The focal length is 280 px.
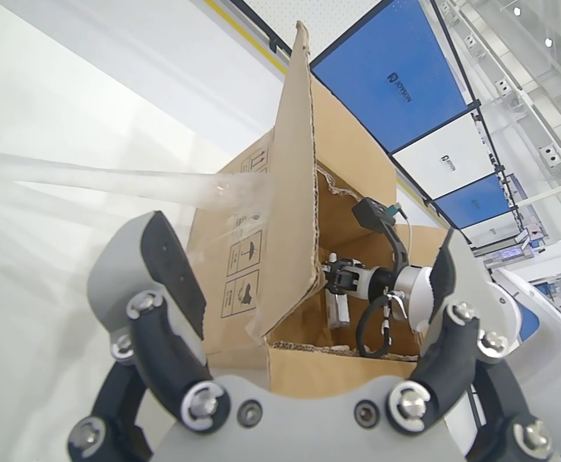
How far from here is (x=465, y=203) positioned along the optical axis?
12.412ft

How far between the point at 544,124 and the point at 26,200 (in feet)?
23.605

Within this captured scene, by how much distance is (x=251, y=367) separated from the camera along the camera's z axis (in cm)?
21.6

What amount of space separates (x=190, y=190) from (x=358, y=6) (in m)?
2.340

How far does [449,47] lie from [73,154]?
2879 millimetres

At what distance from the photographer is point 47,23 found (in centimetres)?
100.8

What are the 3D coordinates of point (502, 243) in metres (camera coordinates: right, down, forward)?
(3.790, 0.224, 4.367)

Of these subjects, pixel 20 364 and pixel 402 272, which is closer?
pixel 20 364

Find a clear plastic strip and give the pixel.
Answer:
(105, 182)

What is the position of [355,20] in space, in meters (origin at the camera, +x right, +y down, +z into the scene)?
(0.548, -1.572, 1.928)

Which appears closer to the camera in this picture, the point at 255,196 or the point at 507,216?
the point at 255,196

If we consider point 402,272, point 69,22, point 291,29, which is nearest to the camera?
point 402,272

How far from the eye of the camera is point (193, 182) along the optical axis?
9.11 inches

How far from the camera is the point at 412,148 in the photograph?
2.999m

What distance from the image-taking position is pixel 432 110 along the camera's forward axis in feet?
8.432

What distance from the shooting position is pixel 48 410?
0.236 meters

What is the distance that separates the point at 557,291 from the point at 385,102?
212.89 inches

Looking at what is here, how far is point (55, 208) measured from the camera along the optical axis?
290mm
